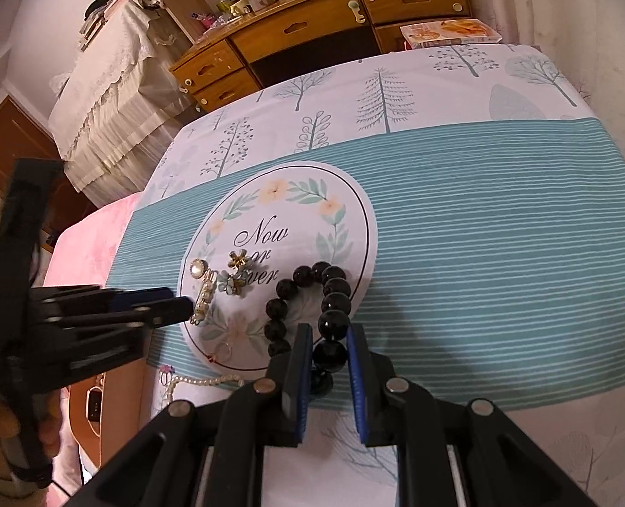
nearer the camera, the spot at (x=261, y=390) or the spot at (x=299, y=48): spot at (x=261, y=390)
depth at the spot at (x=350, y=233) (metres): 0.206
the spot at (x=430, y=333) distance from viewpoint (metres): 0.149
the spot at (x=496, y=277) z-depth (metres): 0.145
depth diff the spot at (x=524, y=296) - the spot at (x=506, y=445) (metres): 0.087
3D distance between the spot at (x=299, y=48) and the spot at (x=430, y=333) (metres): 1.051
